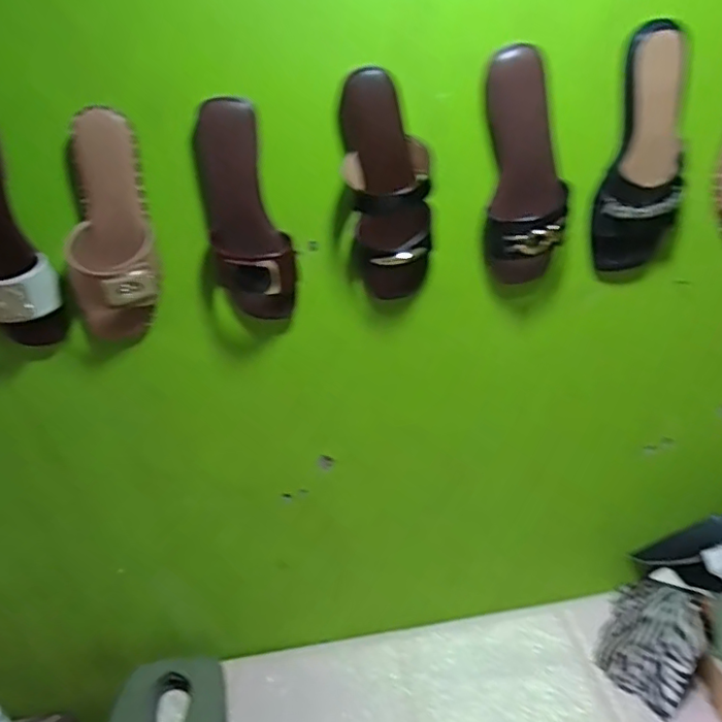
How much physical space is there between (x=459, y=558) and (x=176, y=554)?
17.20 inches

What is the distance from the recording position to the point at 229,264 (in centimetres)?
62.4

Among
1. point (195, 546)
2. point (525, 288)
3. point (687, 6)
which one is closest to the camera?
point (687, 6)

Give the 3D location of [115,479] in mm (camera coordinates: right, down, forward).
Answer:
(-354, 170, 882)

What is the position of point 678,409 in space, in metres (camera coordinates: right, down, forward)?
(0.428, 0.066, 0.827)

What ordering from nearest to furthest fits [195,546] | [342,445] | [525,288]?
[525,288] < [342,445] < [195,546]

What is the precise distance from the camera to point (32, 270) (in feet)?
2.009

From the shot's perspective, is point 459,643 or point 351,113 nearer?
point 351,113

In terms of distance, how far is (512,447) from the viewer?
0.879 m

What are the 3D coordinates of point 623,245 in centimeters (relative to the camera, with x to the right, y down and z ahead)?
(30.4, -13.3, 71.0)

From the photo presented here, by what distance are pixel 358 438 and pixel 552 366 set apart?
0.907ft

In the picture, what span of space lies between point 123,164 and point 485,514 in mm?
678

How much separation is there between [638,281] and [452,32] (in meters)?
0.364

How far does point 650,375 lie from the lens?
80.3 cm

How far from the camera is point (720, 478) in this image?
2.939 feet

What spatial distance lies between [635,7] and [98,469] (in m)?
0.850

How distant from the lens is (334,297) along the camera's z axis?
0.721 m

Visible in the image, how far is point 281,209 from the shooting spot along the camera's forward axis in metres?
0.641

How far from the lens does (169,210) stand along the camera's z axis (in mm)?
636

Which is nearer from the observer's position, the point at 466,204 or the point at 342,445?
the point at 466,204

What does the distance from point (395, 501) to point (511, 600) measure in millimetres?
270

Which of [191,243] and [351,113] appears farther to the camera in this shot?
[191,243]

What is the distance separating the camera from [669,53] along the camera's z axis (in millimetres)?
612
